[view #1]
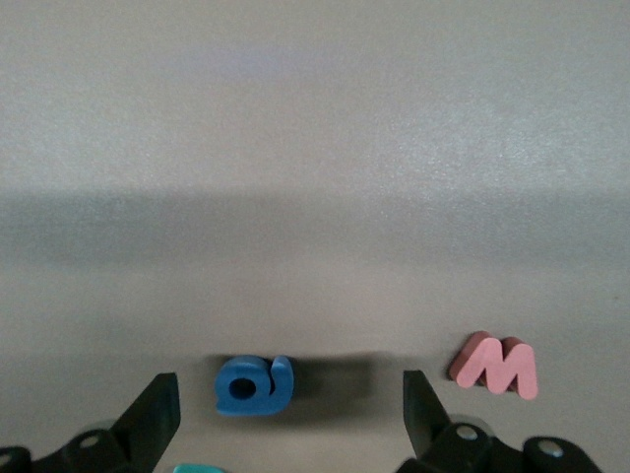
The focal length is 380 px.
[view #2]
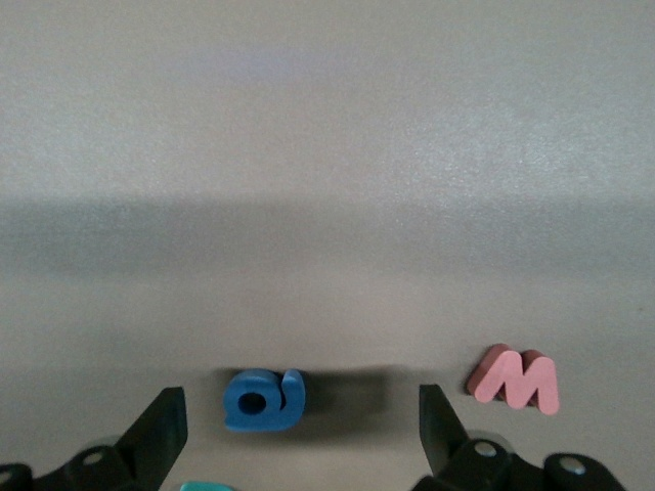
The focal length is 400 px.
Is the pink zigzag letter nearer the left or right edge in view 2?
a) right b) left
a
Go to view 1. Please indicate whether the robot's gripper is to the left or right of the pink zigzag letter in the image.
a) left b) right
a
